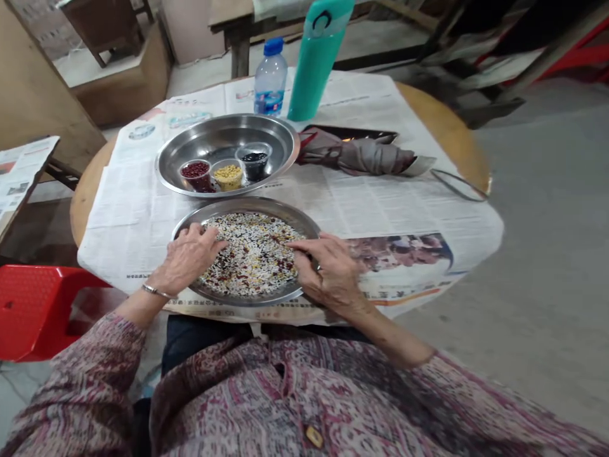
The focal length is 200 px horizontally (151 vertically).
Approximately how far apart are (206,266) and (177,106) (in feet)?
2.25

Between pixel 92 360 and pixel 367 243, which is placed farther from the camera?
pixel 367 243

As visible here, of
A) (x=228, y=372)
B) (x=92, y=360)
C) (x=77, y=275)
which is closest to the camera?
(x=92, y=360)

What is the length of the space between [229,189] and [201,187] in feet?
0.20

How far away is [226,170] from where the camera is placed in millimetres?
381

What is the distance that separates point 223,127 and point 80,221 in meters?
0.45

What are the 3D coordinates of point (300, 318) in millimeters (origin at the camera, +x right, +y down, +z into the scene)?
(-3, 177, 344)

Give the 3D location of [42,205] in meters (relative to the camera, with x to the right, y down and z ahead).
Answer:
(-1.579, -0.229, 0.726)

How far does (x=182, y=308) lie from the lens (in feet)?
0.95

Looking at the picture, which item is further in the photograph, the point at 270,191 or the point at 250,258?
the point at 270,191

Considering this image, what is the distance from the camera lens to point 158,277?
0.725 ft

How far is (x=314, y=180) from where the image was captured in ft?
1.53

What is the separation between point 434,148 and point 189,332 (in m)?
0.61

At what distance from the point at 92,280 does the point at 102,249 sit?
20.7 centimetres

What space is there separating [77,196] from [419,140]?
776 mm

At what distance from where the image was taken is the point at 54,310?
27.8cm

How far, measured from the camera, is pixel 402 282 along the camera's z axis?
1.335 ft

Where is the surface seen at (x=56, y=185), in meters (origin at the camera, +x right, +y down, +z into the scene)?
(-1.633, -0.450, 0.849)

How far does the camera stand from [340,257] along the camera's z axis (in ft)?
1.04

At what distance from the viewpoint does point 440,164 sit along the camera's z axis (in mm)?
513

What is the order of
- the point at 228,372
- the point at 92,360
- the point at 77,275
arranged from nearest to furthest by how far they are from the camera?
the point at 92,360 → the point at 228,372 → the point at 77,275

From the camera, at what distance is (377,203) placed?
46.0 centimetres
